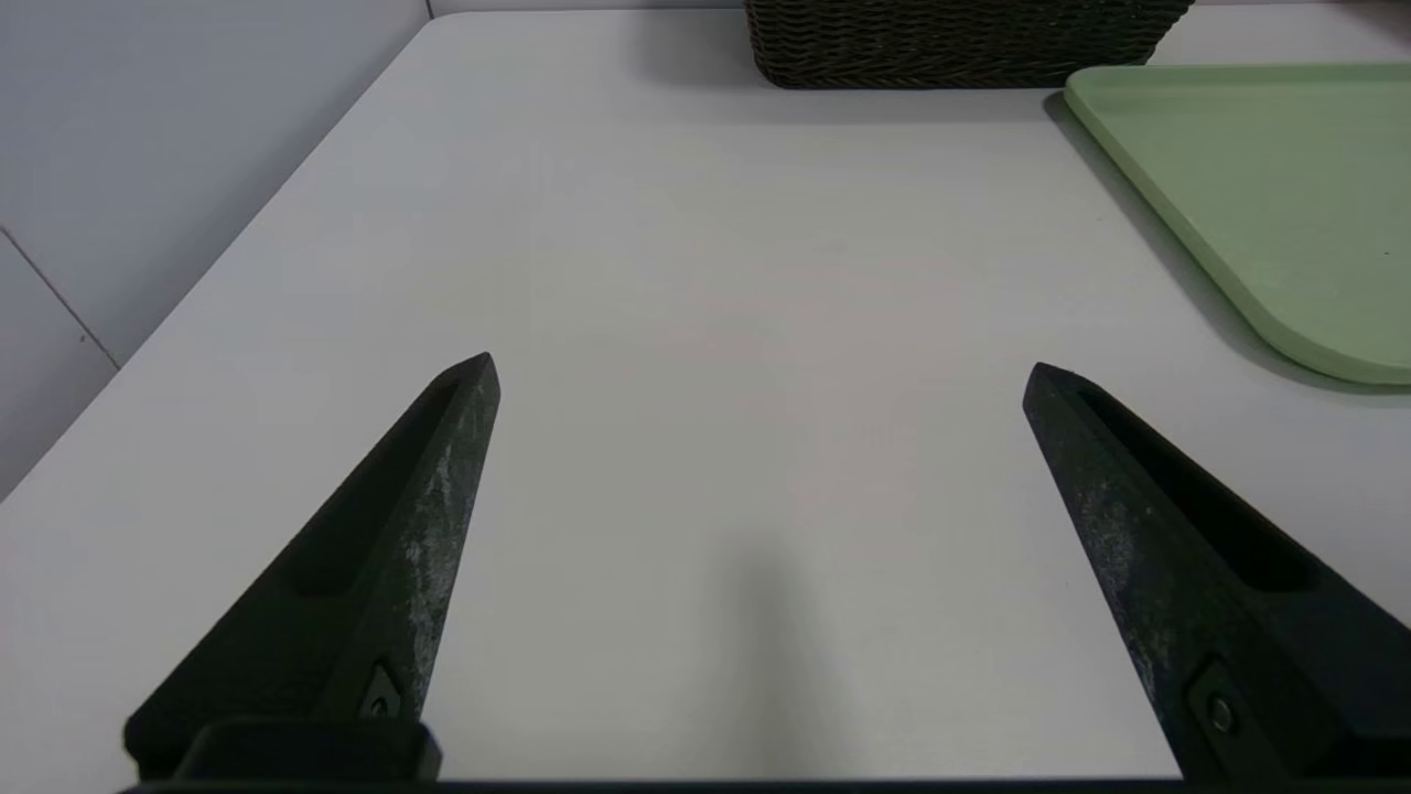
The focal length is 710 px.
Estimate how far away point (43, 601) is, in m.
0.200
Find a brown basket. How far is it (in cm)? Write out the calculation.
Location: (830, 42)
Endpoints: (753, 44), (1155, 44)
Span in pixels = 1155 - 753 = 402 px
Actual span ≈ 23.7 cm
Depth = focal length × actual span / span in pixels = 710 × 23.7 / 402 = 41.9 cm
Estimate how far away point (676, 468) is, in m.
0.229
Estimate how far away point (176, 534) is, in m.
0.215
